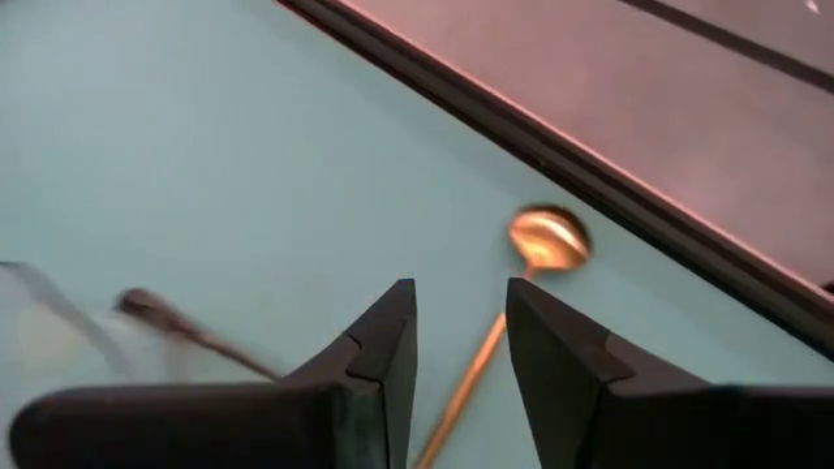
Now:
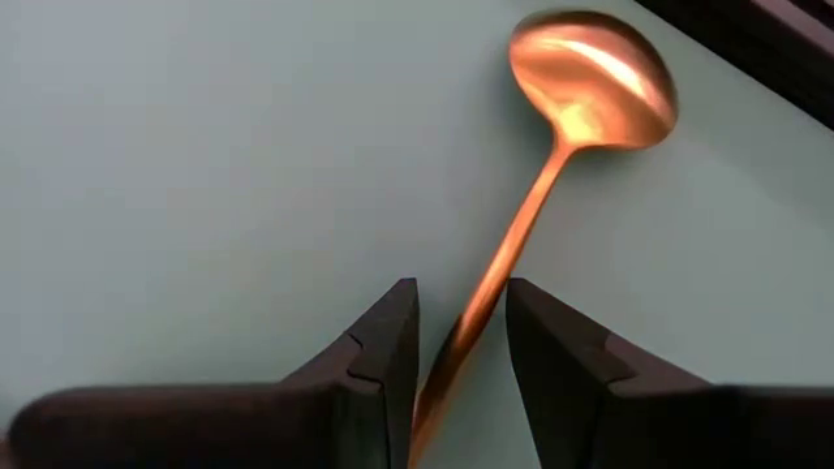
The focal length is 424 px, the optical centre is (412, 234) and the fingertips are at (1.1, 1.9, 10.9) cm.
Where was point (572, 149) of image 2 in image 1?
[535, 273]
